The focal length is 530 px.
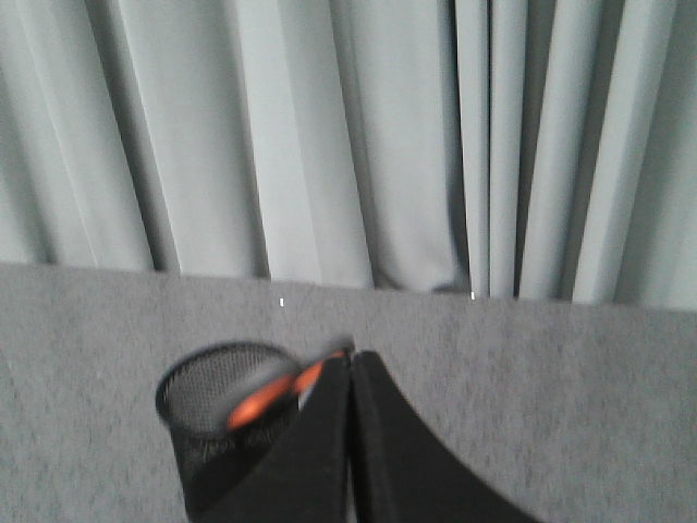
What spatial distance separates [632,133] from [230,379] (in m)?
0.432

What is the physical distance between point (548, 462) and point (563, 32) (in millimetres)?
364

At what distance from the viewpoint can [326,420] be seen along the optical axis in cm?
8.5

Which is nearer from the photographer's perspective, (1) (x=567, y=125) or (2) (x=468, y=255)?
(1) (x=567, y=125)

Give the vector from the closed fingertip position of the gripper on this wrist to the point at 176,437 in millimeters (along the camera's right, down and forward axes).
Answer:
(-99, 73, 183)

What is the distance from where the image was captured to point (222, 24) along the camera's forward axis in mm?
567

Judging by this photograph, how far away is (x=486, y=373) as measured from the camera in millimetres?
481

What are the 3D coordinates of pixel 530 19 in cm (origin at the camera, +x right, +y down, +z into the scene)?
(16.6, -21.5, 50.0)

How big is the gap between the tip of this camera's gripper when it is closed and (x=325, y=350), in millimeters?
407

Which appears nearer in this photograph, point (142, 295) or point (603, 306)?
point (603, 306)

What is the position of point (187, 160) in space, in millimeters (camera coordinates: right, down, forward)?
(-189, -102, 612)

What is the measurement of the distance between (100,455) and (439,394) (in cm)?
27.2

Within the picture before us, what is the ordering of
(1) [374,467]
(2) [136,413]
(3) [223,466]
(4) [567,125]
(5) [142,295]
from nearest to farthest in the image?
(1) [374,467], (3) [223,466], (2) [136,413], (4) [567,125], (5) [142,295]

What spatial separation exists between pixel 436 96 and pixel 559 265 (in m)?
0.232

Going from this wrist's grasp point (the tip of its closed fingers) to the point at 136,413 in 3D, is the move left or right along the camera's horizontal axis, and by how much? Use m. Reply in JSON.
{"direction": "left", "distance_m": 0.181}

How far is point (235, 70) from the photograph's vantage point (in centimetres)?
58.7

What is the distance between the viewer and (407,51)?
1.777ft

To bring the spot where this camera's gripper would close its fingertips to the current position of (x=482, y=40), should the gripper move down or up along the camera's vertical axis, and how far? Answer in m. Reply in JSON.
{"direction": "up", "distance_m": 0.226}

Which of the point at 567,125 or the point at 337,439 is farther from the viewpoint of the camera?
the point at 567,125

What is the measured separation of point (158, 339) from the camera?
1.777ft

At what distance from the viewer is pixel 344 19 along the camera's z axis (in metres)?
0.538

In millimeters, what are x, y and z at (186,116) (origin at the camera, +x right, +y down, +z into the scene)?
(-183, -148, 591)

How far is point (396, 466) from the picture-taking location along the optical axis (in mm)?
71

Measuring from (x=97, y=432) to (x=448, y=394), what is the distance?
0.944 feet

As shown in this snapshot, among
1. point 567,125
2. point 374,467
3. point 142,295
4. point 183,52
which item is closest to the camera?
point 374,467

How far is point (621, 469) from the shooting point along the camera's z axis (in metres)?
0.384

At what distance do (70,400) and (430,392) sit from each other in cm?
31.1
